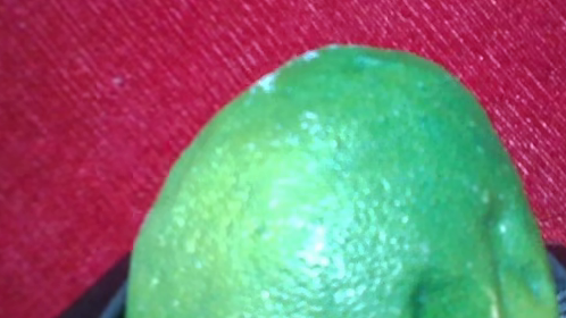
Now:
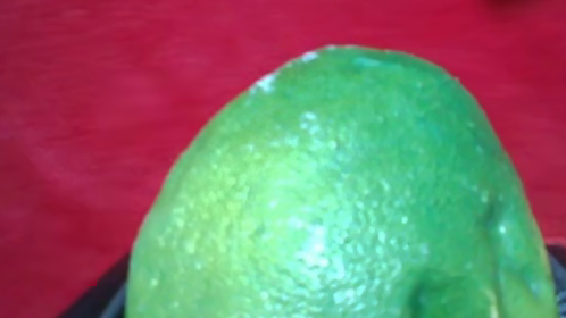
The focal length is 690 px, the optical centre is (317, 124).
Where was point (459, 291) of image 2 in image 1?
moved
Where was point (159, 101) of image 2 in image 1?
hidden
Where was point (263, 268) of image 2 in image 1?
moved
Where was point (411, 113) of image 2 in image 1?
moved
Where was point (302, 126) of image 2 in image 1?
moved
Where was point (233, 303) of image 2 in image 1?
moved
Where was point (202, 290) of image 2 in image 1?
moved
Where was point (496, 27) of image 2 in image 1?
out of view
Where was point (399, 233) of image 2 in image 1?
moved
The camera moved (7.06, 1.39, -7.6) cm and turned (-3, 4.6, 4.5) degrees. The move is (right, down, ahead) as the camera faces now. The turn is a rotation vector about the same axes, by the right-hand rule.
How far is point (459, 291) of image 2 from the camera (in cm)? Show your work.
In image 1: it moved, so can't triangulate
Estimated depth ≈ 8.3 cm
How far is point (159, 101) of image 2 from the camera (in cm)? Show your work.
In image 1: hidden, so can't triangulate
Estimated depth ≈ 22.5 cm
